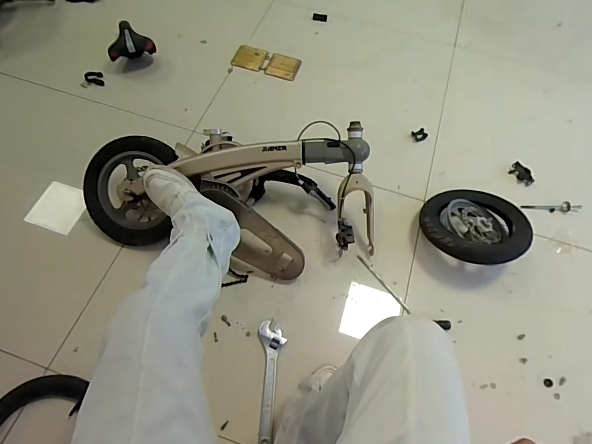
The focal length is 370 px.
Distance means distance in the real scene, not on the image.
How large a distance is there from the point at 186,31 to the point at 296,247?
1.124 meters

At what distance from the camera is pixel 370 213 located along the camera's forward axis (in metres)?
1.043

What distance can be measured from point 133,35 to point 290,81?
24.32 inches

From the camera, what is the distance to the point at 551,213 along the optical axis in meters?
1.168

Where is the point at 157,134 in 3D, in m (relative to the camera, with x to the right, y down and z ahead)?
(-0.477, -0.301, 1.290)

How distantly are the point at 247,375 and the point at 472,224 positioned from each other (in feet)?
2.383

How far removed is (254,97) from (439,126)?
0.666 meters

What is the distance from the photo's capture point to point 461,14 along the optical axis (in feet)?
5.413

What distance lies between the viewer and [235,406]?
2.843 feet

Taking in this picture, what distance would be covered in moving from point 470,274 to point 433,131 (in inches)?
20.85

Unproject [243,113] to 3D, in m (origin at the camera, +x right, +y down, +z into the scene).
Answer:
(-0.180, -0.375, 1.290)

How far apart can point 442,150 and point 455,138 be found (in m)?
0.077

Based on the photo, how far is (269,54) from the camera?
1.475 meters

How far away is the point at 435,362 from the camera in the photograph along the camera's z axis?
1.532 ft

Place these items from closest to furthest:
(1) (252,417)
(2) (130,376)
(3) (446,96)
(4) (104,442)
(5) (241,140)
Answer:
(4) (104,442) < (2) (130,376) < (1) (252,417) < (5) (241,140) < (3) (446,96)

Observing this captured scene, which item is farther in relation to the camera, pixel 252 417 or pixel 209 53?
pixel 209 53

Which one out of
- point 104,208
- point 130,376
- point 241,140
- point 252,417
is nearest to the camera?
point 130,376

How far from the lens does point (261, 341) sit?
936mm

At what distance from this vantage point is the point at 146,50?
1.376m

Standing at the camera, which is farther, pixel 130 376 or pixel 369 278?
pixel 369 278

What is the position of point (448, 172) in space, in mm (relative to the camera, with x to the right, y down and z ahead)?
(502, -164, 1230)

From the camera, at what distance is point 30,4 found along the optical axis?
1623 millimetres

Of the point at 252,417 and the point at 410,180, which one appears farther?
the point at 410,180
